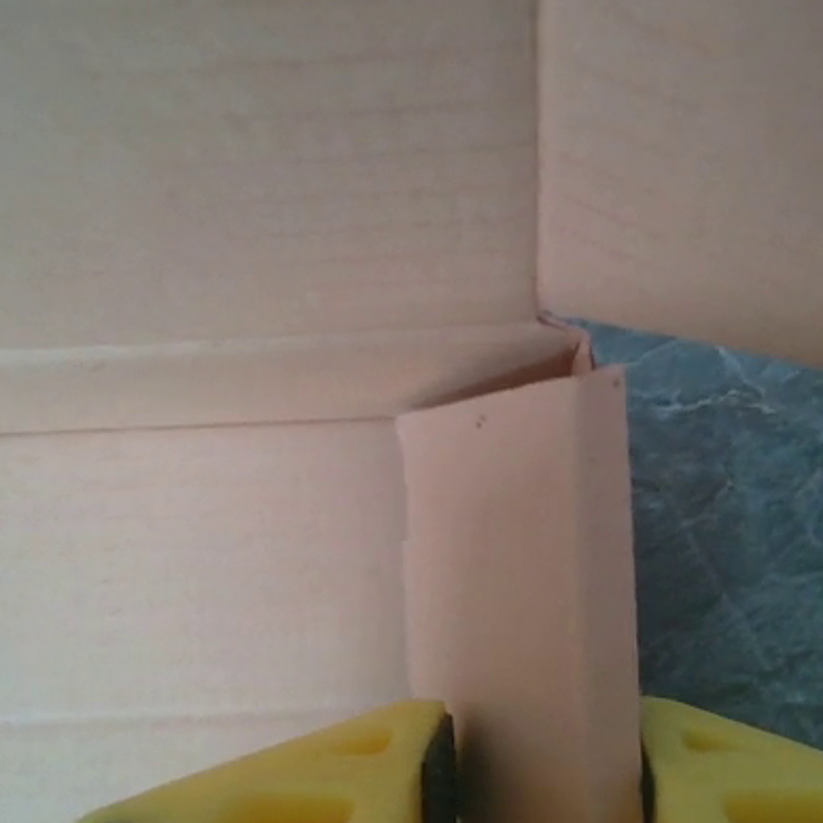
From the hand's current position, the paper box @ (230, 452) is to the left.
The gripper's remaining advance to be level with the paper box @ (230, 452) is 3.9 centimetres.
